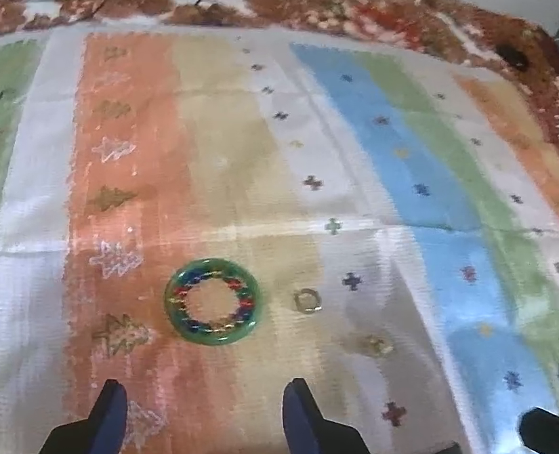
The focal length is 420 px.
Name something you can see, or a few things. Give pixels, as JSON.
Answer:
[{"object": "small metal ring", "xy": [307, 300]}]

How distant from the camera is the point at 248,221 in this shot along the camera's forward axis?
0.362 m

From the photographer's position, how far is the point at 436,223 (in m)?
0.427

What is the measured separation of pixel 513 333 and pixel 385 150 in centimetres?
25.3

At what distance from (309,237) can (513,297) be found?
0.781 feet

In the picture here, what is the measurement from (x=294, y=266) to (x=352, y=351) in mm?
84

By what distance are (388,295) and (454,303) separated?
0.075 metres

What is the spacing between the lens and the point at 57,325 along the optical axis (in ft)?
0.846

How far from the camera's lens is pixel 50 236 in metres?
0.304

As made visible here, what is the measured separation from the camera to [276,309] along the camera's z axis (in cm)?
31.5

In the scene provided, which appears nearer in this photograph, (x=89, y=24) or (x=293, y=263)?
(x=293, y=263)

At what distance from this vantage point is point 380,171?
45.7 cm

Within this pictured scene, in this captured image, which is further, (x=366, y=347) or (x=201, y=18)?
(x=201, y=18)

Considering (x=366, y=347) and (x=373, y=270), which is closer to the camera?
(x=366, y=347)

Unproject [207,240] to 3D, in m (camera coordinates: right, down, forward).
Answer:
(-0.059, 0.011, 0.341)

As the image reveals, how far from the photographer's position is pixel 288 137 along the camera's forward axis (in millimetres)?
454

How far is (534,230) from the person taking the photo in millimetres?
490

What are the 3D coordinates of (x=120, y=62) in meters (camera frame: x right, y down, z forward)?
(-0.196, -0.223, 0.490)
